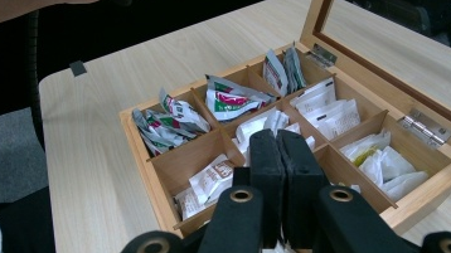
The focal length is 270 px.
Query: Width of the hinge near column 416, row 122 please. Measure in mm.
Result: about 18 mm
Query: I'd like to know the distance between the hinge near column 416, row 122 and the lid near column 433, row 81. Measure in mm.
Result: about 38 mm
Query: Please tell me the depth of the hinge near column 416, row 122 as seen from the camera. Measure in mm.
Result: about 242 mm
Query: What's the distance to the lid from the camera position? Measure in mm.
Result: about 235 mm
